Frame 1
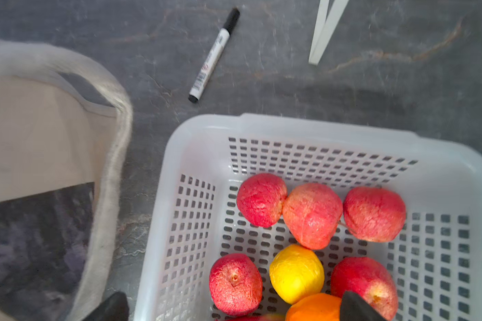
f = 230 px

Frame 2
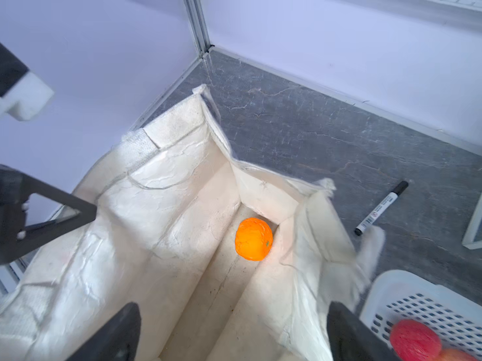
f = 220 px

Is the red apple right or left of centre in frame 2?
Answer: Right.
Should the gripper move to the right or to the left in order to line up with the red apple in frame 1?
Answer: Right.
